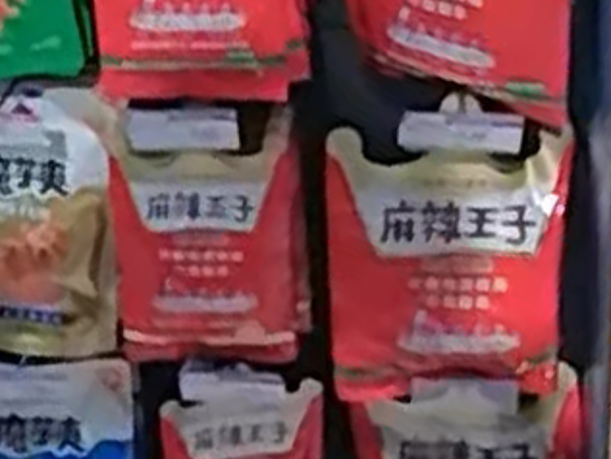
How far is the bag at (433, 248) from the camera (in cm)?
138.1
